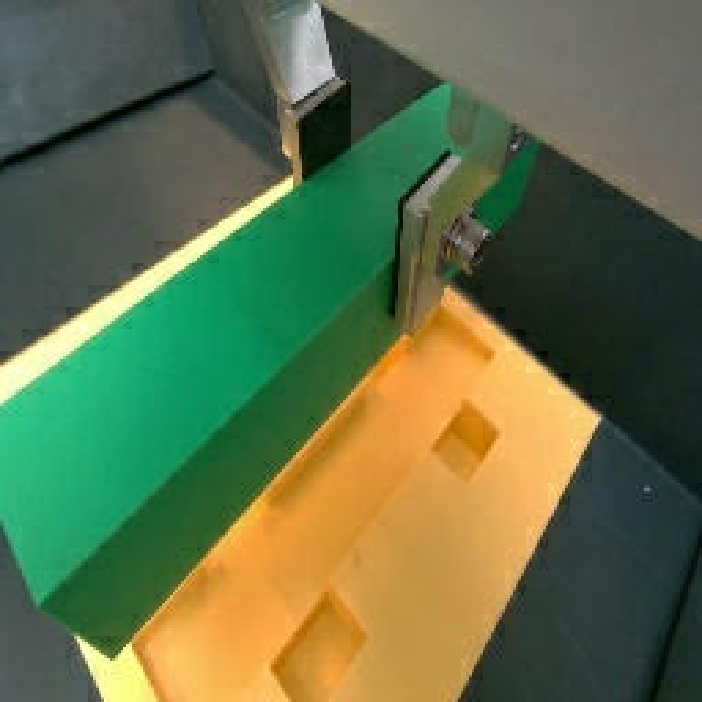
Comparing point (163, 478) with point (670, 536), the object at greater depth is point (670, 536).
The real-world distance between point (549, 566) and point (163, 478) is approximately 0.232 m.
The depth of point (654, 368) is 0.263 m.
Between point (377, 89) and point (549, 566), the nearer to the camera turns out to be point (549, 566).
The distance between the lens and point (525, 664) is 0.217 m.
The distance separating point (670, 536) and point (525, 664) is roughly 0.119 m.
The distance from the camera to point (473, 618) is 0.174 m.
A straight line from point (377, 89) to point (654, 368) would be 0.257 m long.
